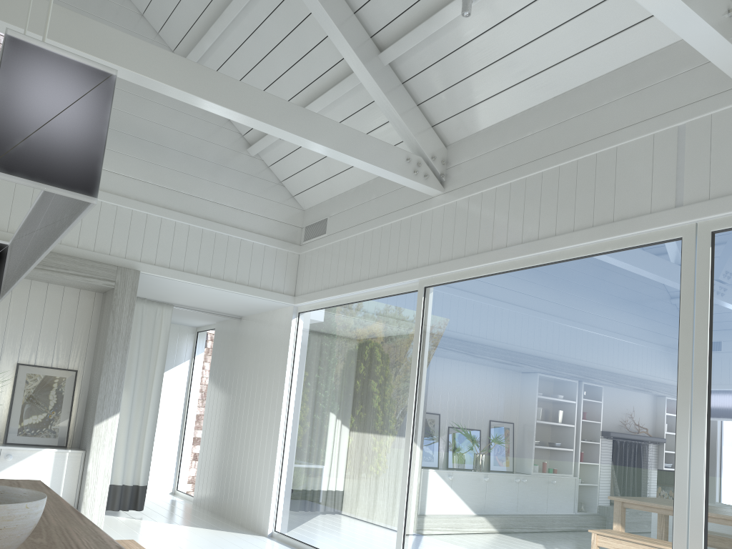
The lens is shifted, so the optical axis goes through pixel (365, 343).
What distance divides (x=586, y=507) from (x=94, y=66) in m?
3.25

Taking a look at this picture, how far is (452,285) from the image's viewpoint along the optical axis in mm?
4747

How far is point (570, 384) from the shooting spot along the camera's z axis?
375 centimetres

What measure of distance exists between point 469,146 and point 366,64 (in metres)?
0.96

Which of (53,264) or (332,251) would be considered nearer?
(53,264)

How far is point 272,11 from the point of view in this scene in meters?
5.12

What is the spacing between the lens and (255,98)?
404 centimetres

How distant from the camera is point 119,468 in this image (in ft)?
22.6

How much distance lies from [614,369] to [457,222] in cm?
178

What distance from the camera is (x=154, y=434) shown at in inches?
282

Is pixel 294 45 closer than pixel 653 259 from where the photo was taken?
No

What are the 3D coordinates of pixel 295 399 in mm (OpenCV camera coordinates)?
(-731, 577, 6543)

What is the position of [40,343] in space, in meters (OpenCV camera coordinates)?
(-2.91, 0.00, 5.63)

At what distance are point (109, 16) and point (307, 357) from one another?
3.67 metres

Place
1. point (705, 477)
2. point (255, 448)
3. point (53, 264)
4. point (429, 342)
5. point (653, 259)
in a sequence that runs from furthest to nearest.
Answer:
1. point (255, 448)
2. point (53, 264)
3. point (429, 342)
4. point (653, 259)
5. point (705, 477)

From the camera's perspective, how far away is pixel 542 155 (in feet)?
13.7

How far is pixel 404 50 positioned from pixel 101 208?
3.04 meters

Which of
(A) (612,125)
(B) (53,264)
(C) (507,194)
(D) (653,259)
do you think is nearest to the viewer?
(D) (653,259)

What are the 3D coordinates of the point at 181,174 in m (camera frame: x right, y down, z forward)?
(-1.78, -1.63, 6.10)

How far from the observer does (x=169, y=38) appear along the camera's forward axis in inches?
236

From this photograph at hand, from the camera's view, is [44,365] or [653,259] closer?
[653,259]

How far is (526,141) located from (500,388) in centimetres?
170

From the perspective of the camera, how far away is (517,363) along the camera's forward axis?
412 centimetres
